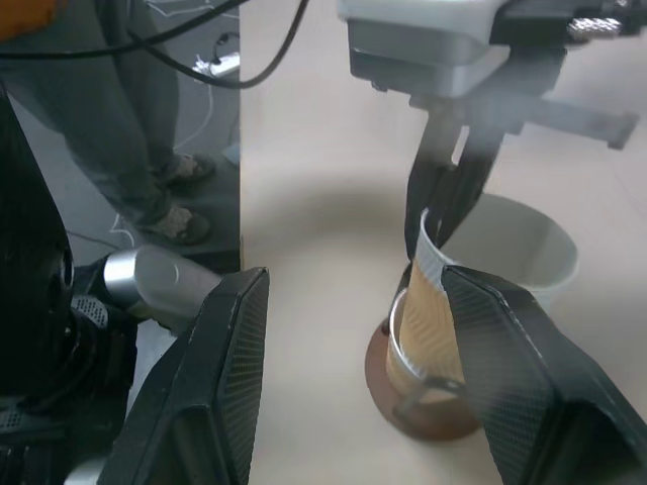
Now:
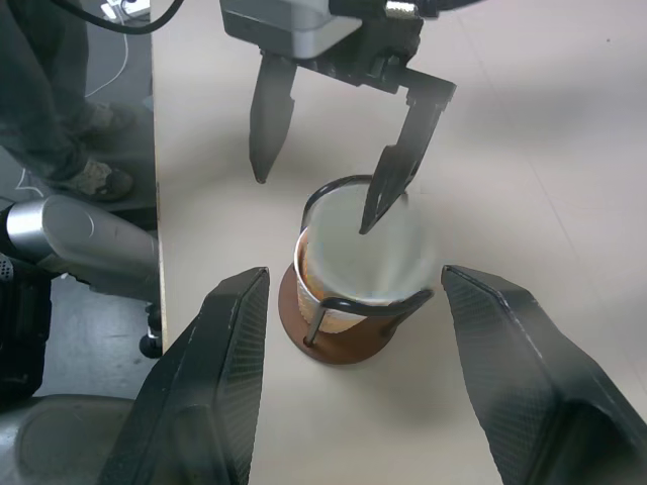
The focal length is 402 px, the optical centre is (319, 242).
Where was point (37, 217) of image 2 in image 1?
[130, 266]
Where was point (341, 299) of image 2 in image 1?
[447, 380]
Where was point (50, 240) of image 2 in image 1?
[139, 288]
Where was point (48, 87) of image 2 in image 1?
[143, 142]
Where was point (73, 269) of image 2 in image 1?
[157, 315]
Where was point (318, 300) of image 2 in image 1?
[417, 374]
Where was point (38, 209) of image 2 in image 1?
[132, 258]
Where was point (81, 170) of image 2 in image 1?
[166, 215]
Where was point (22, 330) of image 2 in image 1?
[110, 377]
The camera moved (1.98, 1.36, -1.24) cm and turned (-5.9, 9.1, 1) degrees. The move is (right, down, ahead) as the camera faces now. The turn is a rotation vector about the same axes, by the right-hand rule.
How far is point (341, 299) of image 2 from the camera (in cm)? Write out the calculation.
Same point in image 1: (447, 380)
Lens distortion: small
Corrected for the turn = (447, 380) rotated by (5.9, -9.1, -1) degrees = (379, 329)
Disparity in x = 379 - 341 = 38 px
Pixels from centre = 379 - 319 = 60 px
Depth = (focal length * move right - pixels from centre * move ahead) / disparity = (402 * 1.98 - 60 * (-1.24)) / 38 = (795.96 - (-74.4)) / 38 = 870.36 / 38 = 22.9 cm
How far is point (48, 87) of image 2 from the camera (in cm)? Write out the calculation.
Same point in image 1: (143, 142)
Lens distortion: small
Corrected for the turn = (143, 142) rotated by (5.9, -9.1, -1) degrees = (50, 89)
Disparity in x = 50 - 48 = 2 px, too small to triangulate
Depth ≈ 89.1 cm
